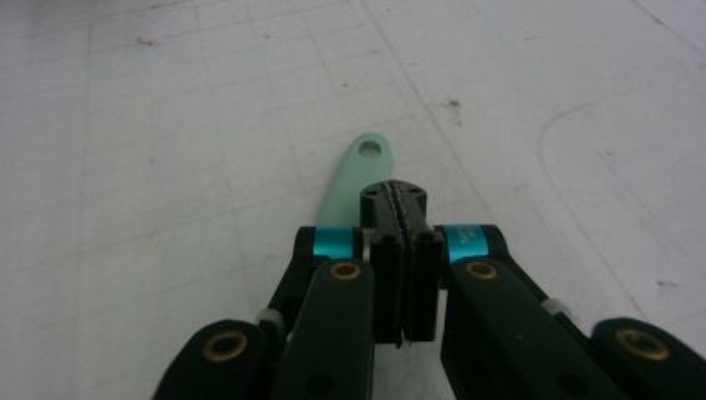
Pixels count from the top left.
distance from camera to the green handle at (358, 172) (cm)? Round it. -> Approximately 11 cm.
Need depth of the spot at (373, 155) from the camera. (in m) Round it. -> Approximately 0.12 m.
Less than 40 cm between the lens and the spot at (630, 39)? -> Yes.
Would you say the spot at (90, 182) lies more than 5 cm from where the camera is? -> Yes.
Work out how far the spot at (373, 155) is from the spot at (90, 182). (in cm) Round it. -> Approximately 10 cm.
